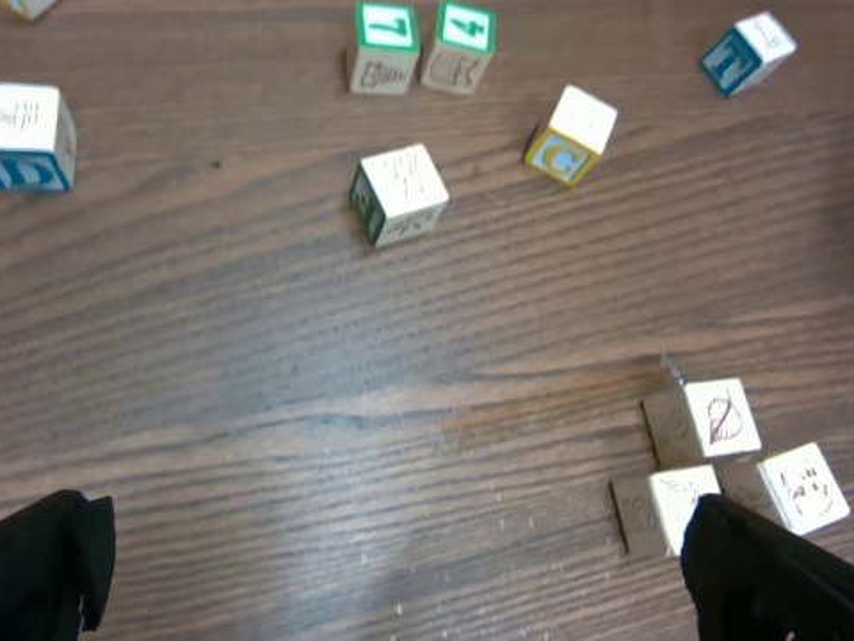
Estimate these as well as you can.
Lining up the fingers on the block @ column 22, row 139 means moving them 13.5 centimeters left and 3.8 centimeters up.
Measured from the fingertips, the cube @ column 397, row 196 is 17.3 centimeters away.
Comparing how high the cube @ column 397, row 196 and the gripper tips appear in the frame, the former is higher.
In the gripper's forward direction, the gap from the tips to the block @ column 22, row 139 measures 15.7 centimeters.
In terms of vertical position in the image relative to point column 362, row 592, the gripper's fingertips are further up.
